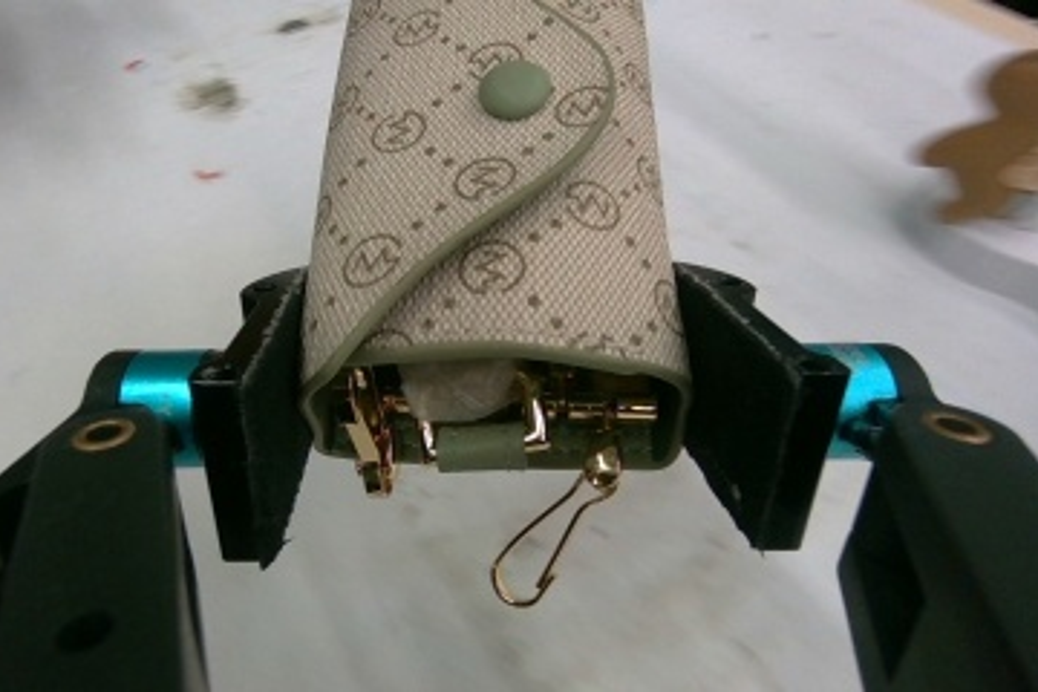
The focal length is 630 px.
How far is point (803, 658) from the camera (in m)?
0.14
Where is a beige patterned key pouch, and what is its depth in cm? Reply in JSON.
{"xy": [494, 330], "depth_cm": 8.1}
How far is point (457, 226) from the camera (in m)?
0.09
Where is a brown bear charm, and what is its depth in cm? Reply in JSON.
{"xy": [996, 151], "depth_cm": 18.6}
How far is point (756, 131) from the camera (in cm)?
25.8
